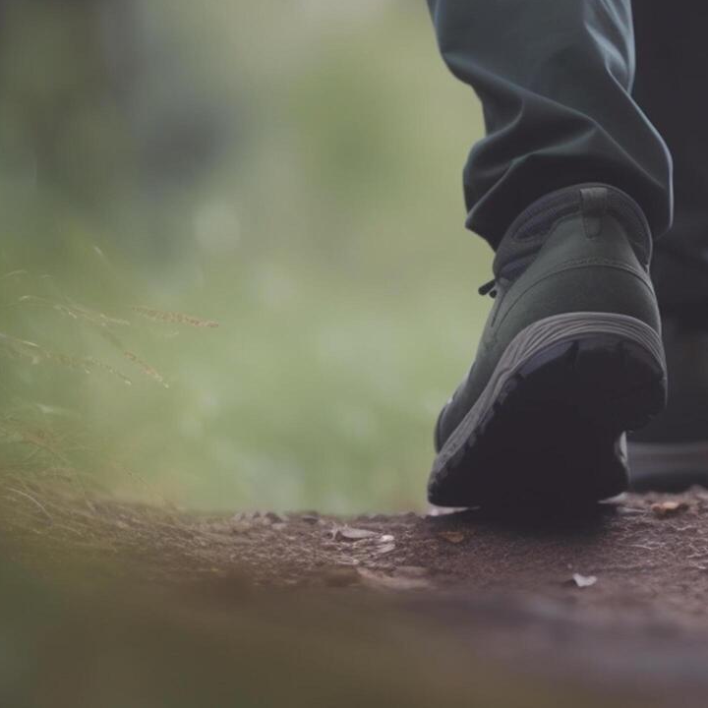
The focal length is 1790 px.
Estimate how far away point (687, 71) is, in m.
1.349
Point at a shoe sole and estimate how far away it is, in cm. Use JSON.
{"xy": [555, 416], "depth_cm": 100.8}
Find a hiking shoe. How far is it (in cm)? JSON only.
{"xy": [559, 362], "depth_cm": 96.4}
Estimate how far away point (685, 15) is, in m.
1.348
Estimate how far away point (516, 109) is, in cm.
101.9
